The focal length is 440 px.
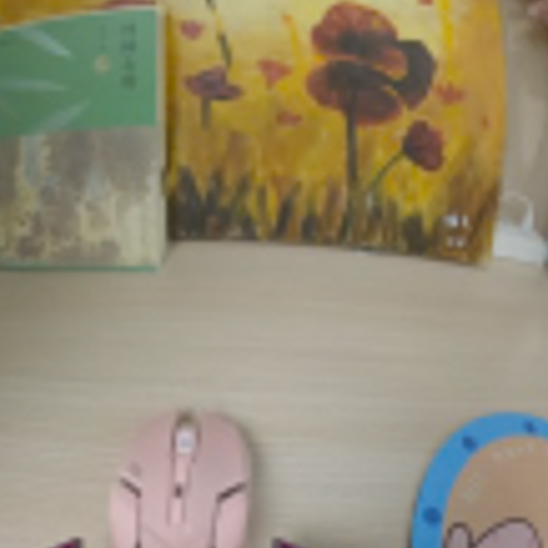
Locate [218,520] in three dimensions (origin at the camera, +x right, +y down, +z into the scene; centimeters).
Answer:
(-2.0, 10.1, 16.1)

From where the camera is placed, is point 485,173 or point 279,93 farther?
point 485,173

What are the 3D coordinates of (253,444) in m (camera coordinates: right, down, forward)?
(-0.009, 0.097, 0.240)

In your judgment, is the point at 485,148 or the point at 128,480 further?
the point at 485,148

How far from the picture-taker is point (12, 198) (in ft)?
1.126

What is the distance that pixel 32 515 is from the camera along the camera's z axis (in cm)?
17.9

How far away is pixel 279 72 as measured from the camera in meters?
0.364

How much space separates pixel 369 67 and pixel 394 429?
0.997ft

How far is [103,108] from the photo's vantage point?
0.326m

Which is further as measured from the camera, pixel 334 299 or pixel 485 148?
pixel 485 148

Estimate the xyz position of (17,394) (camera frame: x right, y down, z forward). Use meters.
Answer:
(-0.169, 0.075, 0.248)

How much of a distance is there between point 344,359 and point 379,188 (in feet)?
0.592

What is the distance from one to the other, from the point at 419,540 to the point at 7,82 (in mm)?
450

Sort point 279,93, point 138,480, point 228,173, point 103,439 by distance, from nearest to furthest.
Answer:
point 138,480
point 103,439
point 279,93
point 228,173

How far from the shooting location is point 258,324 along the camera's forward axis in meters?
0.330

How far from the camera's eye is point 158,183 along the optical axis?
0.359 metres

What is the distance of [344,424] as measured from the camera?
260 millimetres

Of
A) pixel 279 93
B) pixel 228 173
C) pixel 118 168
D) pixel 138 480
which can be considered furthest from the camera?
pixel 228 173

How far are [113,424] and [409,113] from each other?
0.364 meters

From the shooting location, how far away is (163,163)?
0.376 metres

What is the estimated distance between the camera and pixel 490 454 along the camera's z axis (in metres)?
0.249

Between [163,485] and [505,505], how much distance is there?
209 millimetres

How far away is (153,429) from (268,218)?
25.1 cm
